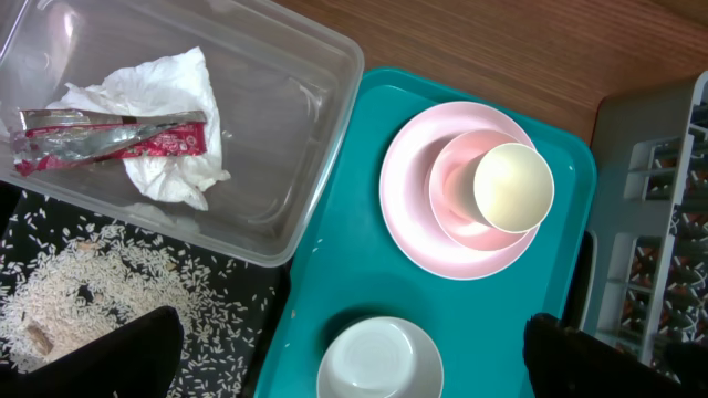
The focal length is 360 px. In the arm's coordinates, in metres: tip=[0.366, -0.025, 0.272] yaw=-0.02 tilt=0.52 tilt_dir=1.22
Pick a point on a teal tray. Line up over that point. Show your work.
Teal tray: at (357, 281)
Spot straight below the gripper: (304, 241)
Error right in the picture ~ 0.057 m
Error up in the picture ~ -0.042 m
Picture right, in the arm's axes = (cos(yaw), sin(yaw)) = (cos(-0.02), sin(-0.02)) = (1.000, -0.020)
Picture up, in the arm's axes = (-sin(yaw), cos(yaw)) = (0.020, 1.000)
Move = error right * picture right + error up * picture up = 0.057 * (1.000, -0.020) + (-0.042) * (0.020, 1.000) = (0.056, -0.043) m
Goal = tip + move = (0.366, -0.025) + (0.056, -0.043) = (0.422, -0.068) m
Distance to move = sqrt(0.056**2 + (-0.043)**2) = 0.071 m
Lined up before moving (within 0.02 m)? 0.071 >= 0.02, so no
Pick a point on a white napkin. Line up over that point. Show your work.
White napkin: at (163, 87)
Spot straight below the gripper: (304, 241)
Error right in the picture ~ -0.129 m
Error up in the picture ~ 0.138 m
Picture right, in the arm's axes = (cos(yaw), sin(yaw)) = (cos(-0.02), sin(-0.02)) = (1.000, -0.020)
Picture up, in the arm's axes = (-sin(yaw), cos(yaw)) = (0.020, 1.000)
Move = error right * picture right + error up * picture up = -0.129 * (1.000, -0.020) + 0.138 * (0.020, 1.000) = (-0.126, 0.141) m
Goal = tip + move = (0.366, -0.025) + (-0.126, 0.141) = (0.240, 0.116) m
Distance to move = sqrt((-0.126)**2 + 0.141**2) = 0.189 m
Lined up before moving (within 0.02 m)? 0.189 >= 0.02, so no
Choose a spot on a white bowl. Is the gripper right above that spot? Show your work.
White bowl: at (382, 360)
Spot straight below the gripper: (304, 241)
Error right in the picture ~ 0.083 m
Error up in the picture ~ -0.124 m
Picture right, in the arm's axes = (cos(yaw), sin(yaw)) = (cos(-0.02), sin(-0.02)) = (1.000, -0.020)
Picture up, in the arm's axes = (-sin(yaw), cos(yaw)) = (0.020, 1.000)
Move = error right * picture right + error up * picture up = 0.083 * (1.000, -0.020) + (-0.124) * (0.020, 1.000) = (0.081, -0.126) m
Goal = tip + move = (0.366, -0.025) + (0.081, -0.126) = (0.447, -0.151) m
Distance to move = sqrt(0.081**2 + (-0.126)**2) = 0.150 m
Lined up (within 0.02 m)? 0.150 >= 0.02, so no
